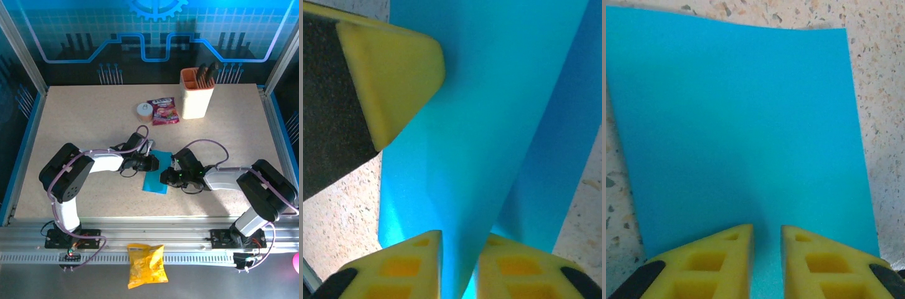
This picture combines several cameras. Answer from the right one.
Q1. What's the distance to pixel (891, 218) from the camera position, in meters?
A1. approx. 0.145 meters

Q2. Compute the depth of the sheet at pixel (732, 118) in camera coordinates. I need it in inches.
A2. approx. 3.5 inches

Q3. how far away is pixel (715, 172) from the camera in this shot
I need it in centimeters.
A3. approx. 8.6 centimeters

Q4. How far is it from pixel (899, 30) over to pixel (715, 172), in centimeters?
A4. approx. 13.8 centimeters

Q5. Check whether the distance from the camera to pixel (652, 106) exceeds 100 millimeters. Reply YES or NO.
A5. NO

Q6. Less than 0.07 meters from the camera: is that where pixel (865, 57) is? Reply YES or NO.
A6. NO

